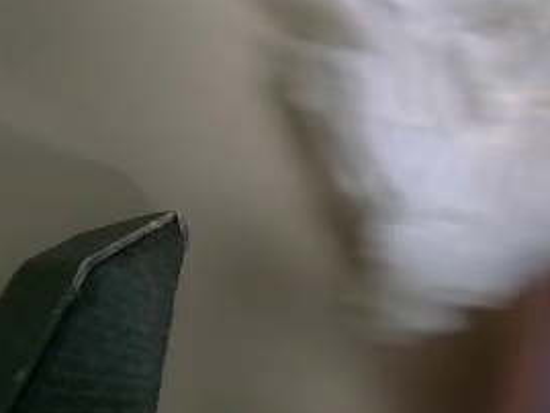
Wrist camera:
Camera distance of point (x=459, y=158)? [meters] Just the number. 0.117
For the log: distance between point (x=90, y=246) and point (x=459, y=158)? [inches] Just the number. 2.3
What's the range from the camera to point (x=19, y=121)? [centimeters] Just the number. 10.7
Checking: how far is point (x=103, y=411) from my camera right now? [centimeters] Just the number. 7.6
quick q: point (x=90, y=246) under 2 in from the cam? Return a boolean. false
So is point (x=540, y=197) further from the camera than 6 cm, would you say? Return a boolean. true
